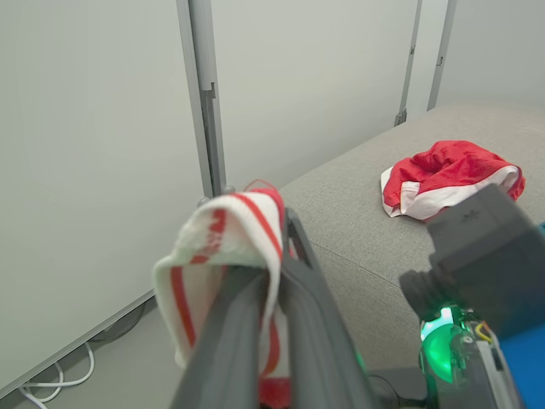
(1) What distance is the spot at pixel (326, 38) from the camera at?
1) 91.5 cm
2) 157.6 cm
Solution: 1
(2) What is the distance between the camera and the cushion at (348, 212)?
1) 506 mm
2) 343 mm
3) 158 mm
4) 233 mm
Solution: 1
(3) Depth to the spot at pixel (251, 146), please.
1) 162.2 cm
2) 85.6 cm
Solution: 2
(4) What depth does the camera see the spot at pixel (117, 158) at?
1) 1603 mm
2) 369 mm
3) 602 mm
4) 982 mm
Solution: 3
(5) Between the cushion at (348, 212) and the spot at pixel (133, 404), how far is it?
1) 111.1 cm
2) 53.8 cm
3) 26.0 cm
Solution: 2
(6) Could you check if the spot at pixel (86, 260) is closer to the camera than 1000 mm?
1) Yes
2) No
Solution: 1
